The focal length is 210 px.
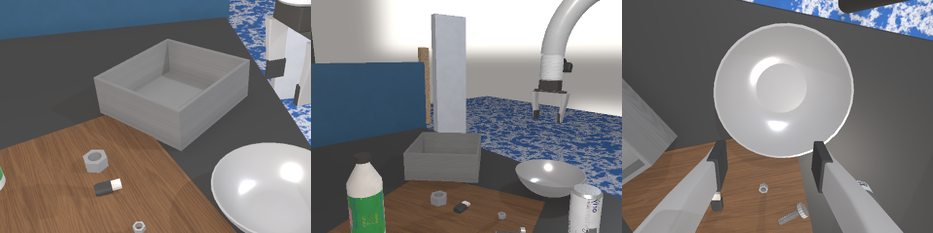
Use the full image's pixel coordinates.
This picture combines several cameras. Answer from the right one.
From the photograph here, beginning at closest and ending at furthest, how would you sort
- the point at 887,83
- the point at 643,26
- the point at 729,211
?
the point at 643,26
the point at 887,83
the point at 729,211

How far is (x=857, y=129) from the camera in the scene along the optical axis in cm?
36.6

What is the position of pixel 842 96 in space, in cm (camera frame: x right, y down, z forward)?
(9.1, -2.8, 29.6)

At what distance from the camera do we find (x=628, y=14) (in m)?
0.285

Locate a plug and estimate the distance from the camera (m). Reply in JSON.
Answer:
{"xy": [717, 203], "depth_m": 0.403}

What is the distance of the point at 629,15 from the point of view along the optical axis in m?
0.285

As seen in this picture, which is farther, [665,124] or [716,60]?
[665,124]

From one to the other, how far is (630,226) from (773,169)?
1.144 ft

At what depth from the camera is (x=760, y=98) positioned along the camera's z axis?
332 mm

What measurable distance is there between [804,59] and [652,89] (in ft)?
0.809

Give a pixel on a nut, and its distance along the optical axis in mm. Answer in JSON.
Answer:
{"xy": [762, 189], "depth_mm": 405}

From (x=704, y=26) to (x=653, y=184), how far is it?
0.316 m

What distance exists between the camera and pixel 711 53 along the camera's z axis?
30.9 cm

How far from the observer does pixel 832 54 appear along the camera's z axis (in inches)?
10.75

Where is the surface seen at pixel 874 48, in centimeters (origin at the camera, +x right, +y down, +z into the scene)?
(14.4, -10.1, 31.5)

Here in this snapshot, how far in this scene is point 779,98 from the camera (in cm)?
33.4

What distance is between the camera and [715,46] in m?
0.305

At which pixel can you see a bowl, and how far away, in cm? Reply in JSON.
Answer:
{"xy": [783, 90], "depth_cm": 32.8}

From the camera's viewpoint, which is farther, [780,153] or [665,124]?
[665,124]

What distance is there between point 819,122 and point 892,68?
0.453ft

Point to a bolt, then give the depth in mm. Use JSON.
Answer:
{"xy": [794, 213], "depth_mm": 412}
